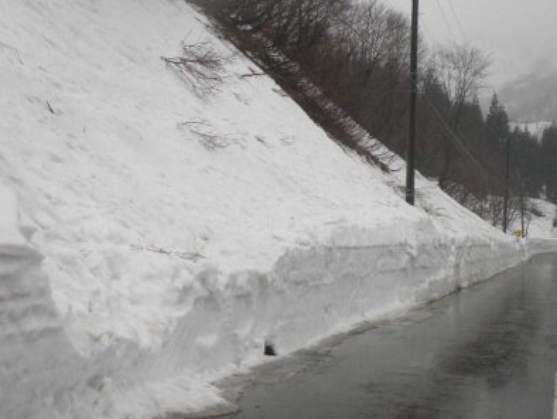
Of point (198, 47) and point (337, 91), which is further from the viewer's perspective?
point (337, 91)

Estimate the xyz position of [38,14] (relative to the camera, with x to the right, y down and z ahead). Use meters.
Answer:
(-4.66, -3.78, 14.11)

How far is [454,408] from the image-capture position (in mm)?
6666

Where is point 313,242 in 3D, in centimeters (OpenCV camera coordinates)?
(57, 55, 1219)

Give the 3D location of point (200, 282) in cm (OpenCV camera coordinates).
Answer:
(-88, 81, 824)

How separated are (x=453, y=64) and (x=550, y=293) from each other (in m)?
51.3

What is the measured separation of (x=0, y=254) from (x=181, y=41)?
50.2 ft

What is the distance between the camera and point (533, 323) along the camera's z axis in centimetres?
1328

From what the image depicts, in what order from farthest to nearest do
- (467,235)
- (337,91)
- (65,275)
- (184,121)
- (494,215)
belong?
(494,215) > (337,91) > (467,235) > (184,121) > (65,275)

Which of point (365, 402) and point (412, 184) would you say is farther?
point (412, 184)

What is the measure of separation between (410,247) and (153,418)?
12.5 metres

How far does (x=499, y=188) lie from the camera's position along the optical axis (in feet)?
257

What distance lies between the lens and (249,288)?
9.36 meters

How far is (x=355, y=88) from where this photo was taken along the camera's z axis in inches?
1595

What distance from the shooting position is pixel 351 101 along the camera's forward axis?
37.8 metres

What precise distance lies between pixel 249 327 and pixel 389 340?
9.07ft

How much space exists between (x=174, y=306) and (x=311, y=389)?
164cm

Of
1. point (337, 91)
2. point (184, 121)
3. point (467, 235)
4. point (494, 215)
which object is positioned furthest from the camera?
point (494, 215)

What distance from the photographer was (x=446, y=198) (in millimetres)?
41323

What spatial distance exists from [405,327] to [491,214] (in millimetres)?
66378

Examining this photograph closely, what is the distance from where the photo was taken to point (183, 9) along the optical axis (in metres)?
22.5

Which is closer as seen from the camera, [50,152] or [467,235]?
[50,152]

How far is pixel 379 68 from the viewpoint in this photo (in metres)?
51.1
